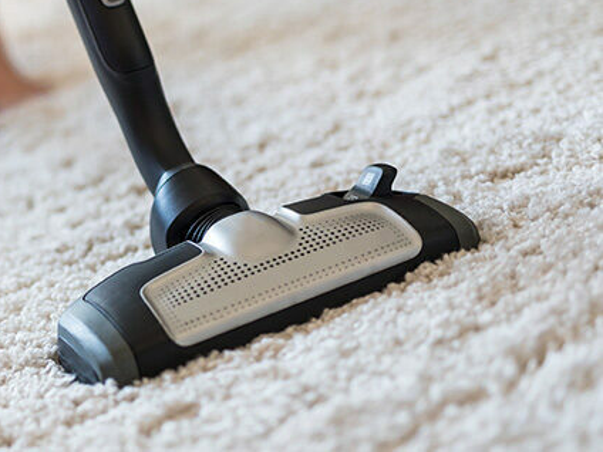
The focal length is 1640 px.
| depth order the black plastic housing at (150, 348) vs the black plastic handle grip at (110, 29) - farther | black plastic handle grip |
| measured depth of the perforated suction plate at (280, 270) (millimeters) | 1028 |
| distance between the perforated suction plate at (280, 270) and the black plastic handle grip at (110, 29) (millimeters) | 236 |
| depth of the point at (124, 282) (millimeters) | 1028 |
| depth to the vacuum cleaner nozzle at (255, 276) (millimeters) | 1022 |
| estimated depth of the point at (141, 66) (millimeters) | 1161 |
